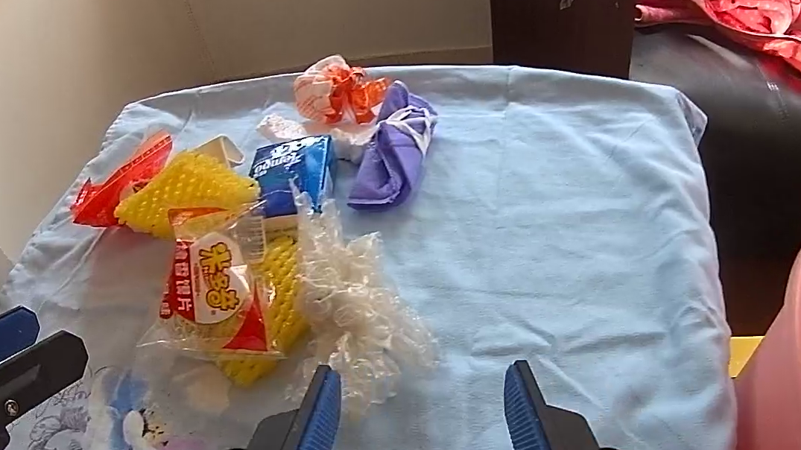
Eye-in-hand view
**Is the 2 inches opening of the gripper too small for the purple cloth at pixel (x=392, y=163)?
1: Yes
2: No**
2

**For the blue tissue pack at pixel (x=301, y=160) to reach the location of the purple cloth at pixel (x=392, y=163), what distances along the camera's left/right, up/down and forward/back are needed?
1: right: 2.2 inches, then down: 0.1 inches, then back: 0.0 inches
2: left: 2.2 inches, then down: 0.1 inches, then back: 0.0 inches**
1

